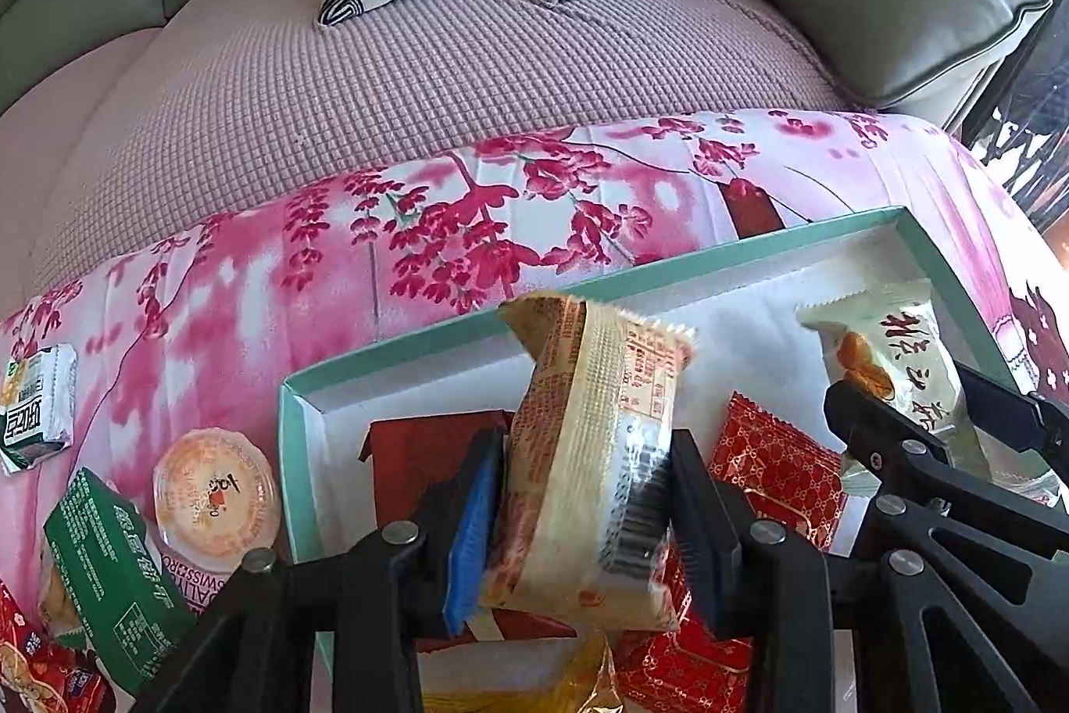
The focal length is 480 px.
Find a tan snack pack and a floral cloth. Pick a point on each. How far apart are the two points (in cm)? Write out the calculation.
Tan snack pack: at (582, 521), depth ~ 9.1 cm
Floral cloth: at (187, 331), depth ~ 16.7 cm
Gap in the image plane ~ 18.4 cm
Depth gap = 16.7 - 9.1 = 7.6 cm
Distance = sqrt(gap in the image plane**2 + depth gap**2) = sqrt(18.4**2 + 7.6**2) = 19.9 cm
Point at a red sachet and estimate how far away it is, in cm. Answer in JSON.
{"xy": [687, 677], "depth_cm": 11.5}
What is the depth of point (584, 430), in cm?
9.9
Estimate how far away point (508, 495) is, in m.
0.097
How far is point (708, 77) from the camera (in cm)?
28.9
